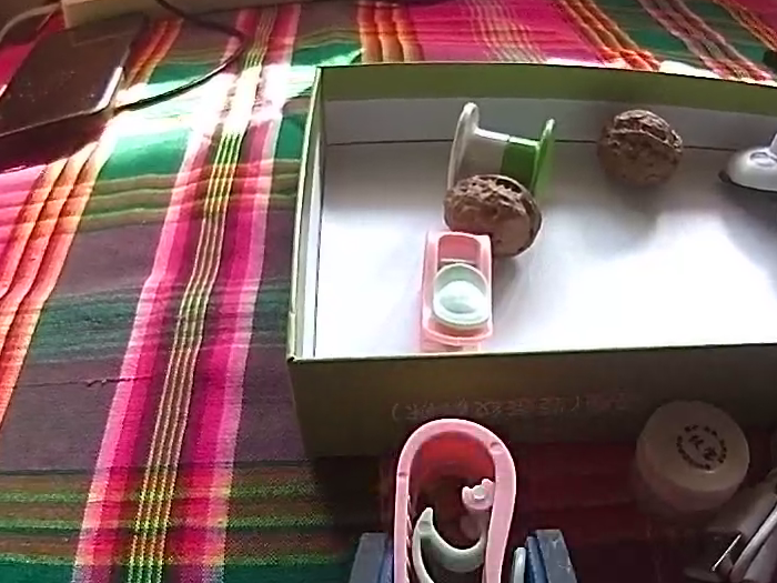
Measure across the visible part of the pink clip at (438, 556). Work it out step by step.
Physical span ≈ 1.9 cm
Edges: (394, 557), (506, 555)
Apparent span = √((506 - 394)² + (557 - 555)²) = 112 px
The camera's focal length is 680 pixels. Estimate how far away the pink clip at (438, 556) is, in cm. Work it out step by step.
Depth = focal length × physical span / apparent span = 680 × 1.9 / 112 = 11.5 cm
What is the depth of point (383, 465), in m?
0.165
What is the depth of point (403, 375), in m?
0.143
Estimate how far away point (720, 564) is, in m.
0.140
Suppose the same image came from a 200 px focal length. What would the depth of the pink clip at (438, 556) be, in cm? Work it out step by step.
Depth = focal length × physical span / apparent span = 200 × 1.9 / 112 = 3.4 cm
